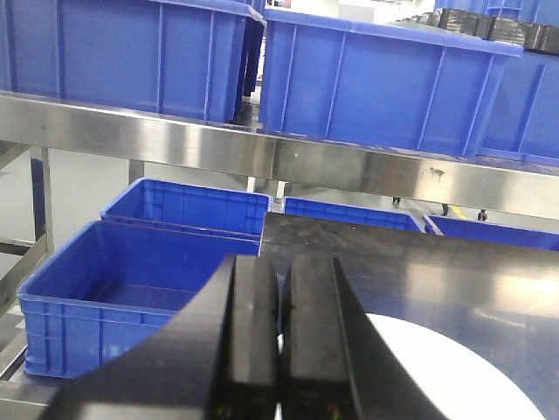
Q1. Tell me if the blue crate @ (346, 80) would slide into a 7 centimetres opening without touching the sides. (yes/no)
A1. No.

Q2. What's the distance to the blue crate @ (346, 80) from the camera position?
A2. Roughly 58.7 centimetres.

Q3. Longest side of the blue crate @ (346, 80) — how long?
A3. Roughly 30.2 centimetres.

